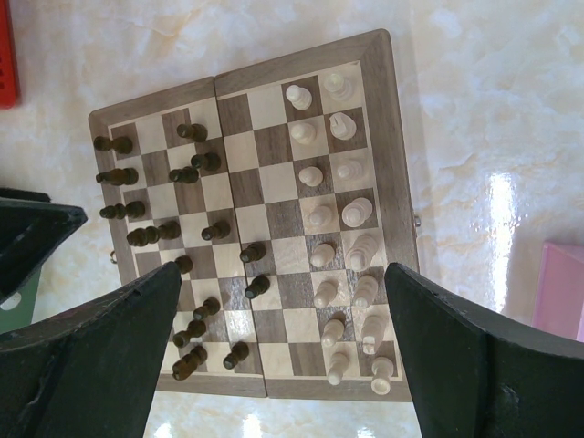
Sliding the board at pixel [256, 192] over to the dark pawn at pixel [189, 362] would move it in the image in this vertical direction: down.
Increasing the gripper's distance from the board at pixel [256, 192] requires a lateral move to the right.
Direction to move the gripper sideways, toward the dark pawn: left.
